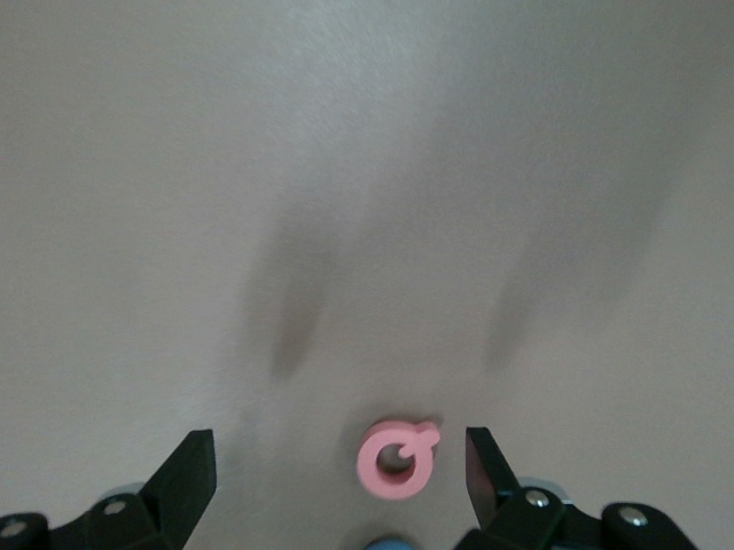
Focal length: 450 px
Question: What's the distance from my viewpoint to pixel [407, 190], in inches? Number only.
Answer: 7.4

Question: Is pixel [140, 146] less than 6 in from the camera? Write 1 for yes and 0 for no.
Answer: 0

Question: What's the camera depth reading for pixel [202, 452], in inches? Number only.
Answer: 5.5

Question: Find the distance between pixel [407, 190] and pixel [140, 146]. Use inches. Number only.
Answer: 4.4

Question: So how far is pixel [88, 296] from pixel [202, 452], in inches? Number only.
Answer: 3.8

Question: What is the distance between the camera and pixel [88, 296], in inches? Number only.
Answer: 7.4

Question: Distance of pixel [259, 520] from the lens, in inches? Number only.
Answer: 7.8

